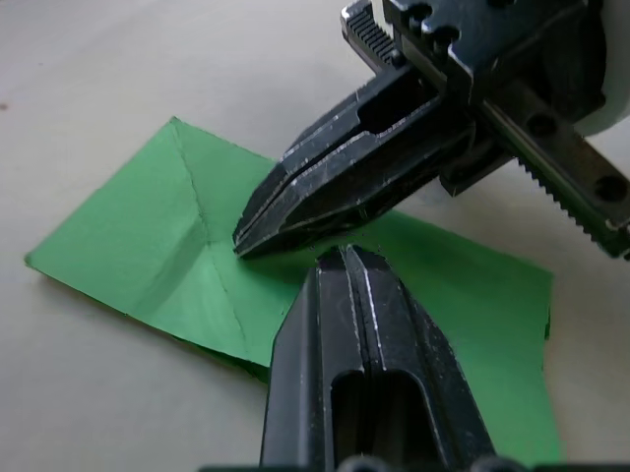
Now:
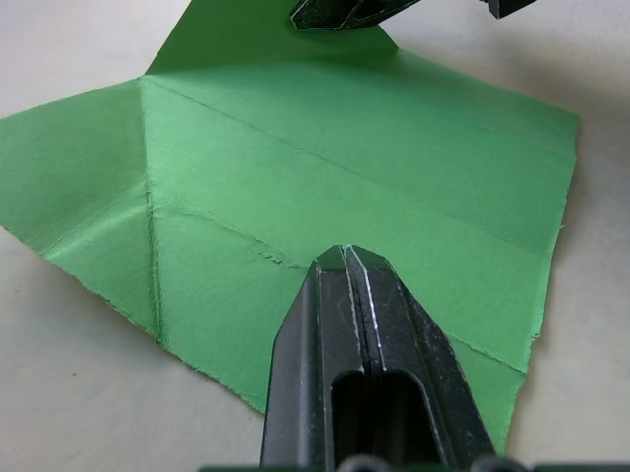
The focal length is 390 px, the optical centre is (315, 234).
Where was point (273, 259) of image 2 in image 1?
hidden
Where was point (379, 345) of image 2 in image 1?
on the gripper
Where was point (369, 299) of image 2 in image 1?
on the gripper
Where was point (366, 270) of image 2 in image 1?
on the gripper
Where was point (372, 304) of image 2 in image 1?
on the gripper
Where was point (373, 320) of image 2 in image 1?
on the gripper
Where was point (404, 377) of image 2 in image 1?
on the gripper
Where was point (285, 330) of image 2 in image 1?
on the gripper
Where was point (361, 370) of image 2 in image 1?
on the gripper
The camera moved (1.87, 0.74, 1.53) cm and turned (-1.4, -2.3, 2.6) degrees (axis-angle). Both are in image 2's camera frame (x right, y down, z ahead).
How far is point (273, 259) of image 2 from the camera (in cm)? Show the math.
In image 1: hidden, so can't triangulate
Depth ≈ 10.2 cm
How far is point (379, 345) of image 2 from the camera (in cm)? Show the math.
In image 1: it moves with the camera, so can't triangulate
Depth ≈ 6.1 cm
